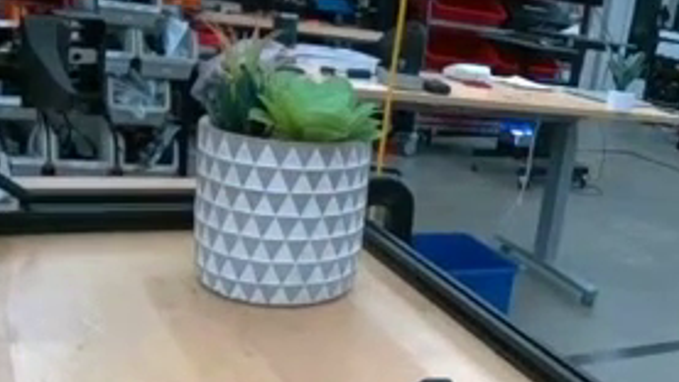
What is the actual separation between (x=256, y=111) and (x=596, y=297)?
8.621ft

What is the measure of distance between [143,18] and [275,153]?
5.747ft

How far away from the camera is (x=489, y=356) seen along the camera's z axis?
0.555 meters

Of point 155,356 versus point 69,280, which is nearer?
point 155,356

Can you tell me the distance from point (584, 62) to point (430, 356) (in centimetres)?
423.1

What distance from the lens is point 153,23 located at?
2.244 m

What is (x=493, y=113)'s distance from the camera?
102.34 inches

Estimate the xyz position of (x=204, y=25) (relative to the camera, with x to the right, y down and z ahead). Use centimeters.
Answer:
(-35.7, -45.3, 239.1)

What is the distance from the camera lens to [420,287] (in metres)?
0.669

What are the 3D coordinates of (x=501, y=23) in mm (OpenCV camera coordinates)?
(903, -926, 4426)

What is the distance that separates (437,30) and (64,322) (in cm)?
395.2

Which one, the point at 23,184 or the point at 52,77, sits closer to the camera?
the point at 52,77

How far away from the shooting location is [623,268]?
3.367m

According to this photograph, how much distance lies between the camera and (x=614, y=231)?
3919 mm

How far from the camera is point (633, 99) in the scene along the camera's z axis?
3.117 meters

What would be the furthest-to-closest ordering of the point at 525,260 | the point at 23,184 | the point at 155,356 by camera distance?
the point at 525,260 > the point at 23,184 > the point at 155,356

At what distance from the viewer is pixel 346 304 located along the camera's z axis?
62.8cm

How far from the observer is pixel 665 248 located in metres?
3.711

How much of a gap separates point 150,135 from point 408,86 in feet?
2.521

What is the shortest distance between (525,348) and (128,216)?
386mm

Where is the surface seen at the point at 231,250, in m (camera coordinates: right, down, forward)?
(-0.075, 0.045, 0.605)

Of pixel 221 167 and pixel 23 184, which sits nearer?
pixel 221 167

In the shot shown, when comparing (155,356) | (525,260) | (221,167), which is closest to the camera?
(155,356)
